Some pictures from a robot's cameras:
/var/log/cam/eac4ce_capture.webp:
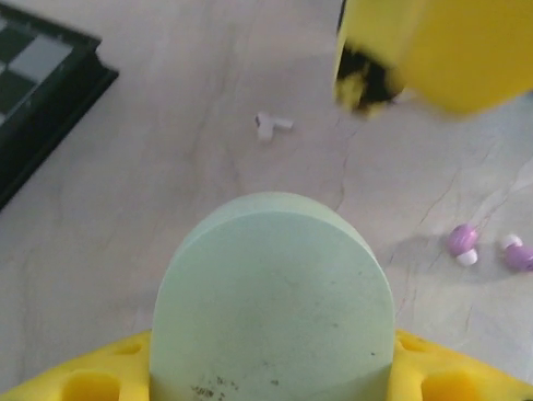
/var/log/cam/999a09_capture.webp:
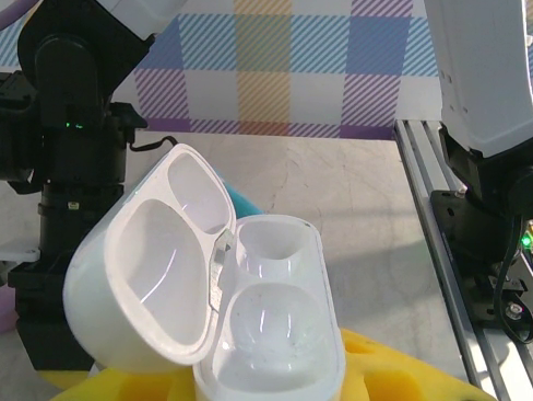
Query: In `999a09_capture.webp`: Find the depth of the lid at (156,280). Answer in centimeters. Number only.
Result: 6.2
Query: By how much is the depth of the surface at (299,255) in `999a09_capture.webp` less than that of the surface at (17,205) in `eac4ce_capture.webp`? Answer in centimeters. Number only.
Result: 25.5
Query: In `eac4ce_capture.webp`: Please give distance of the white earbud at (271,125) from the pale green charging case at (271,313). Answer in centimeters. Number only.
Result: 28.7
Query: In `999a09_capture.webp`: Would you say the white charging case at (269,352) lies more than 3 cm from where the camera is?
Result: yes
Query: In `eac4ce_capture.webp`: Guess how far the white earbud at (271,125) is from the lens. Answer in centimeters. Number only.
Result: 34.3
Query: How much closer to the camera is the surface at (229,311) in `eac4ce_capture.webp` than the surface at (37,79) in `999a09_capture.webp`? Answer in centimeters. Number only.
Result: 17.1
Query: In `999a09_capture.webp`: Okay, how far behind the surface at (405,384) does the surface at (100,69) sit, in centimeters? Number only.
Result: 17.8
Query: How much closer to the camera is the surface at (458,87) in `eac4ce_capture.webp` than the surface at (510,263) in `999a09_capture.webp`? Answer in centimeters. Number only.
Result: 35.4
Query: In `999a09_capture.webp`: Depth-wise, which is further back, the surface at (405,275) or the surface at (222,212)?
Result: surface at (405,275)
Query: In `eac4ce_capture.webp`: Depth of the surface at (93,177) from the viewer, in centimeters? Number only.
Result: 34.7
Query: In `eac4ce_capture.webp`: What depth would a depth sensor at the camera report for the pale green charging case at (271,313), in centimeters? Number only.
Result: 6.7
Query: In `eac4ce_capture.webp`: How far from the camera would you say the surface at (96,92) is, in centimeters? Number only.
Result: 38.0
